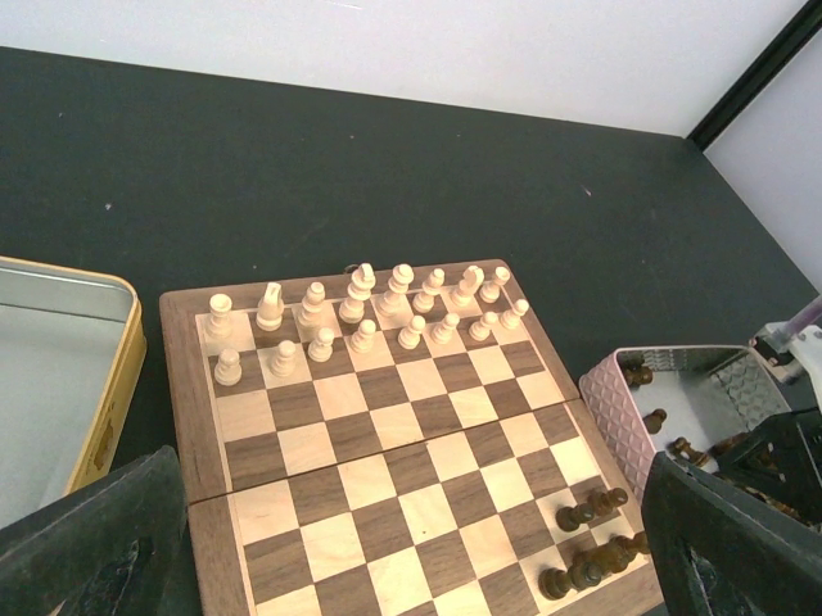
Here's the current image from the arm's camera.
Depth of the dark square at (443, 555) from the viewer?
About 297 millimeters
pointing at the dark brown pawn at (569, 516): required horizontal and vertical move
Right by 98 millimeters, down by 189 millimeters
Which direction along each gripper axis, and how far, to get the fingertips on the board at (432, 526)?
Right by 9 millimeters, down by 177 millimeters, forward by 146 millimeters
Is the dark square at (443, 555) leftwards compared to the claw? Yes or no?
No
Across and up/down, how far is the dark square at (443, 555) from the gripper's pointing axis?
Right by 15 millimeters, down by 187 millimeters
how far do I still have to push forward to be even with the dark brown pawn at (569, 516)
About 165 millimeters
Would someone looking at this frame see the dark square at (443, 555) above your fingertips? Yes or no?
No
